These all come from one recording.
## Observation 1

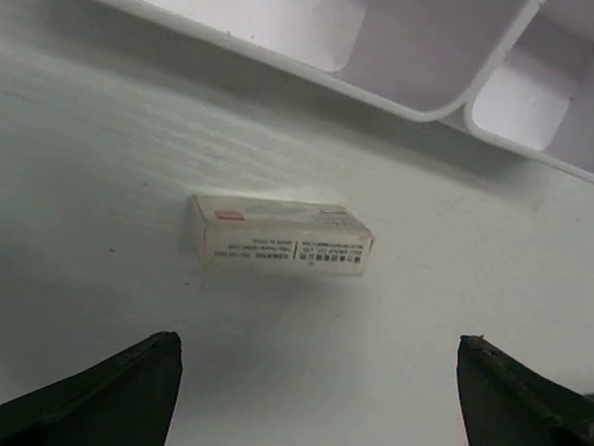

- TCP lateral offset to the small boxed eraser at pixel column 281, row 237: 1.2 centimetres left
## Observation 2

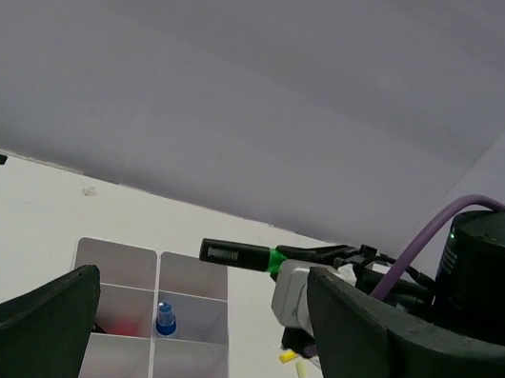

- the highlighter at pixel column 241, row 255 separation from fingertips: 24.5 centimetres
